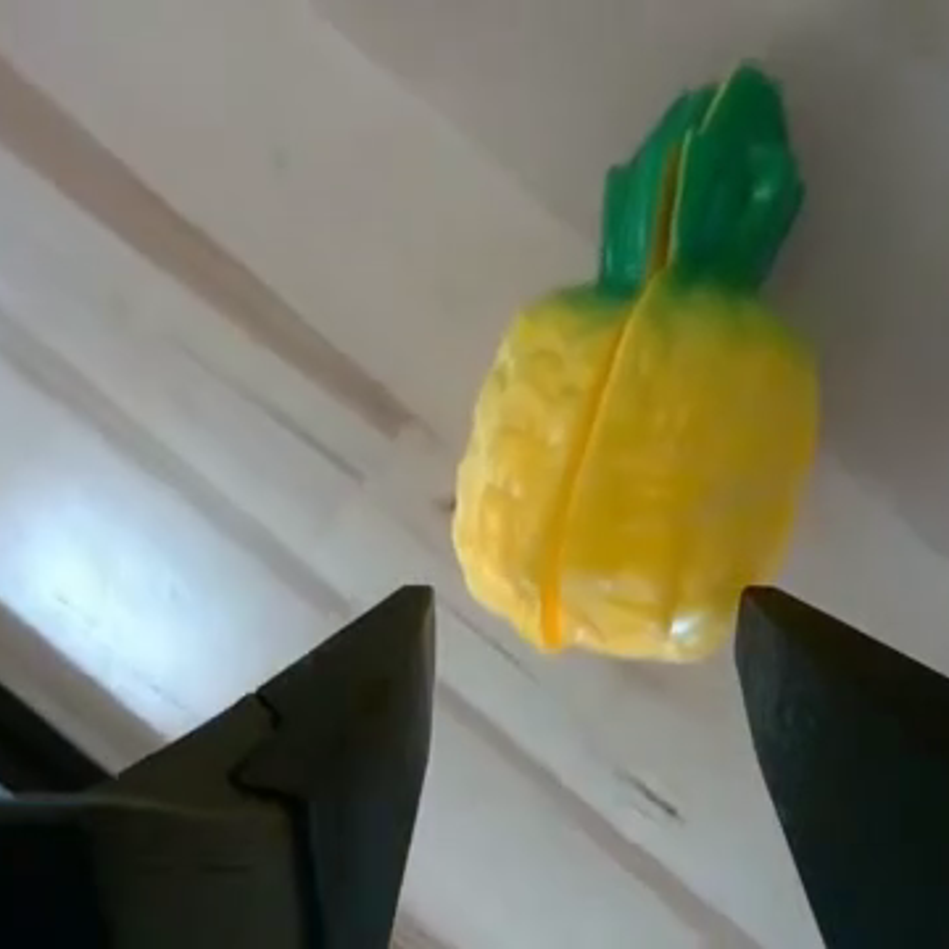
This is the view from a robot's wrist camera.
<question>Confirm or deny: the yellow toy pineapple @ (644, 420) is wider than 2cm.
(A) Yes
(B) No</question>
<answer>(A) Yes</answer>
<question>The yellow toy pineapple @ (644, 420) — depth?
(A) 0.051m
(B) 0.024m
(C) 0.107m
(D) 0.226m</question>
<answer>(C) 0.107m</answer>
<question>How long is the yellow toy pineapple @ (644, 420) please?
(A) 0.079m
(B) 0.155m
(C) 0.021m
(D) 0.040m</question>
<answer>(A) 0.079m</answer>
